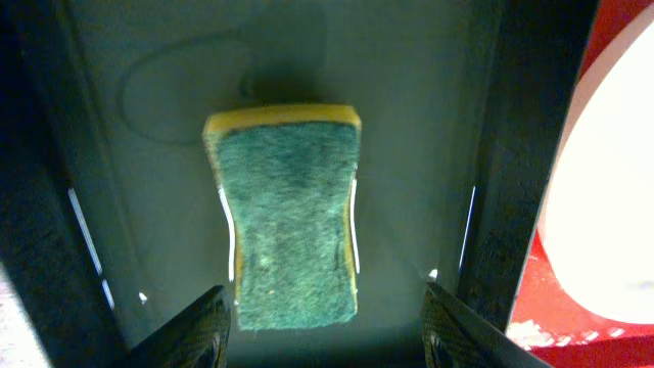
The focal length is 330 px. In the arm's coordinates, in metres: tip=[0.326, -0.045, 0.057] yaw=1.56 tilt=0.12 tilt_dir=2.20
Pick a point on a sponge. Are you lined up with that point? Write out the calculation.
Sponge: at (282, 148)
Where the gripper would land: (316, 235)
Gap right in the picture ≈ -0.012 m
Gap up in the picture ≈ 0.035 m
Picture right, in the arm's axes = (cos(yaw), sin(yaw)) = (cos(1.56), sin(1.56)) = (0.011, 1.000)
Picture up, in the arm's axes = (-sin(yaw), cos(yaw)) = (-1.000, 0.011)
Move = gap right * picture right + gap up * picture up = -0.012 * (0.011, 1.000) + 0.035 * (-1.000, 0.011) = (-0.035, -0.012) m
New position = tip + move = (0.326, -0.045) + (-0.035, -0.012) = (0.291, -0.057) m
Length of the move = sqrt((-0.035)^2 + (-0.012)^2) = 0.037 m
Lined up (within 0.02 m)? 0.037 >= 0.02, so no
